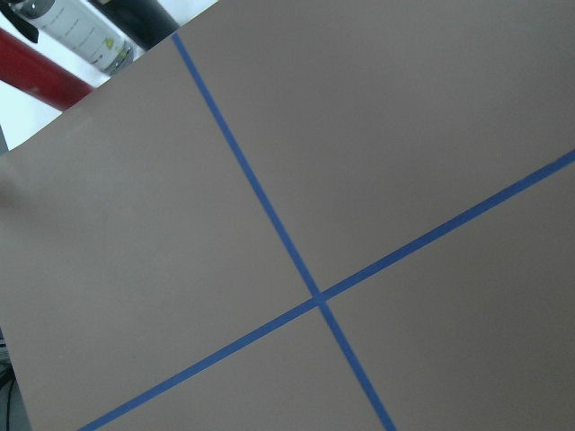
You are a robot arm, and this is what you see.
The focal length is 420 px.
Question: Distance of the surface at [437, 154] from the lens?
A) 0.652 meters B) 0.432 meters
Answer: B

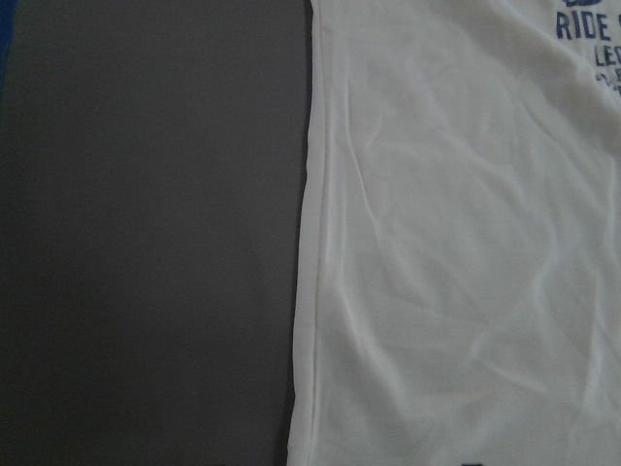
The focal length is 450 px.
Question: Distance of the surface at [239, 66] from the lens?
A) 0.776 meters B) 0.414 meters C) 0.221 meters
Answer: C

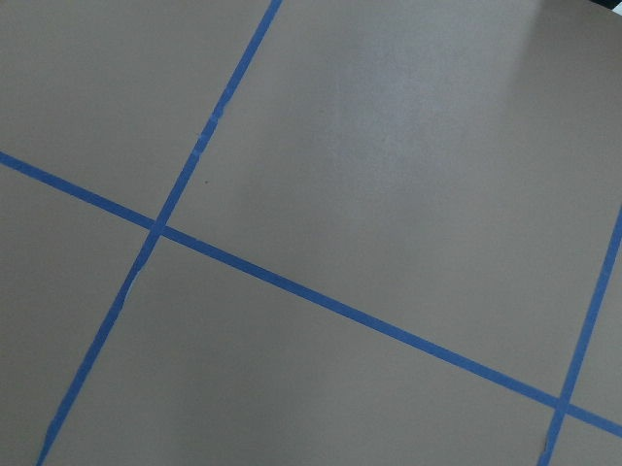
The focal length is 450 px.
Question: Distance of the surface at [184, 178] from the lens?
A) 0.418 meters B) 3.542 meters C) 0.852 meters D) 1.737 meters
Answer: A

